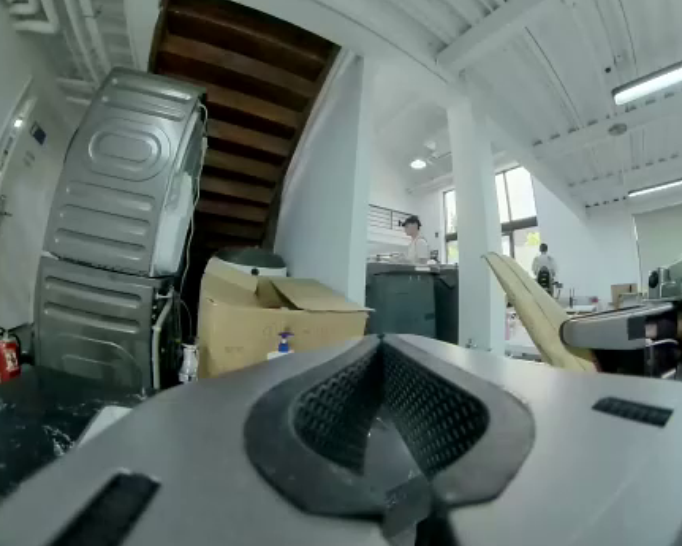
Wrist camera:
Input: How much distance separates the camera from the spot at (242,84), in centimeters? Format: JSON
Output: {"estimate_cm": 135.1}
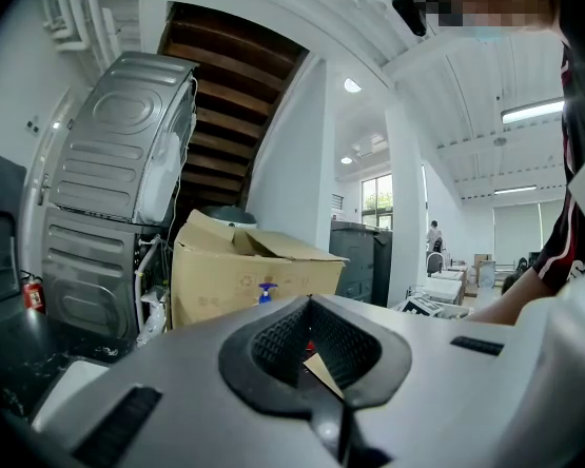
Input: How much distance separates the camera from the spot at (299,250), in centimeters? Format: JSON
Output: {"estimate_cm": 60.0}
